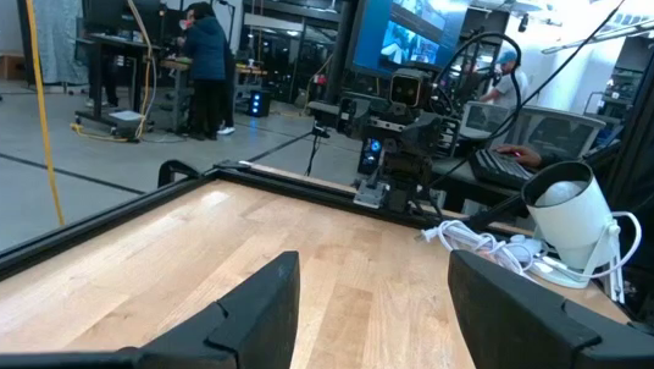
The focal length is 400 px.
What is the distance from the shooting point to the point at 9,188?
2.529 metres

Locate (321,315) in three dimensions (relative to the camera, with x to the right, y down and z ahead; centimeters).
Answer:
(-0.6, 14.2, 42.3)

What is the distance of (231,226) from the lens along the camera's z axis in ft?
1.964

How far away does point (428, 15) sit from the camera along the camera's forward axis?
1.348 meters

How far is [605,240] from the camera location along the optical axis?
596 mm

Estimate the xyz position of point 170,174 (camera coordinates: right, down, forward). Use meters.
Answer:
(-0.290, -0.019, 0.739)

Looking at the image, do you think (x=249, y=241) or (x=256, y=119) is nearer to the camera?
(x=249, y=241)

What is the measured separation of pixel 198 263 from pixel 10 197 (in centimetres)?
262.0

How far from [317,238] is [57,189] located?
106.17 inches

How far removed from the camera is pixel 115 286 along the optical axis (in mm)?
408

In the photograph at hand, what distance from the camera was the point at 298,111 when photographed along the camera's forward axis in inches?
221.21

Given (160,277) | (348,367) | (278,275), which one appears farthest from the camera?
(160,277)

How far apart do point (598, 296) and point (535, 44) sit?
5.348 meters

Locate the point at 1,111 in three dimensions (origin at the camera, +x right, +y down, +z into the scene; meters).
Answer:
(-3.426, -0.763, 4.232)

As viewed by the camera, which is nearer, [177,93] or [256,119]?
[177,93]

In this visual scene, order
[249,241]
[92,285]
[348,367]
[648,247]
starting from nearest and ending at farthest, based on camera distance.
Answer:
1. [348,367]
2. [92,285]
3. [249,241]
4. [648,247]

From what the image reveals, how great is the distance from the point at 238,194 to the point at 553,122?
65.16 inches

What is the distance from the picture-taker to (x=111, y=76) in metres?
4.300

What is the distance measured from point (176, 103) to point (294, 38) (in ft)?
5.781

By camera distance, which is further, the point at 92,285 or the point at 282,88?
the point at 282,88

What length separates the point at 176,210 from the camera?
61.6 centimetres

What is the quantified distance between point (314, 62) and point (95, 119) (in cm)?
264.0

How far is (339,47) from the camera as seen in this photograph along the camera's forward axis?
1192 mm
